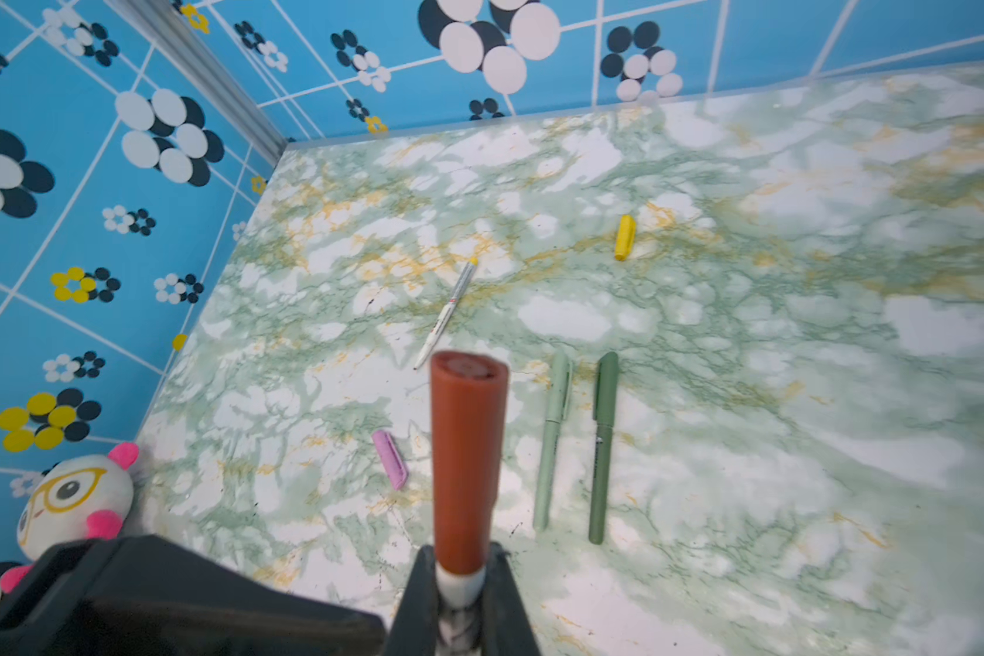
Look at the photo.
Towing the brown cap at [464, 470] and the yellow cap at [625, 238] away from the lens together, is the yellow cap at [625, 238] the trailing one?
no
For the pale green pen at [552, 437] and the brown cap at [464, 470] to be equally far from the camera by moving only the pale green pen at [552, 437], should the pale green pen at [552, 437] go toward the camera or away from the camera?
toward the camera
Which direction, left or right from the camera's perspective, does the brown cap at [464, 470] travel if someone pushes it directly toward the yellow cap at [625, 238]?
right
For a person facing the camera, which one is on their right, the thin uncapped pen at [446, 314] or the dark green pen at [601, 446]?
the thin uncapped pen
A point one quarter of the way from the brown cap at [464, 470] toward the yellow cap at [625, 238] lies on which side of the brown cap at [464, 470], right or left?
right
After applying np.flipud to the image, which would appear lower, the yellow cap at [625, 238] or the pale green pen at [552, 437]?
the yellow cap
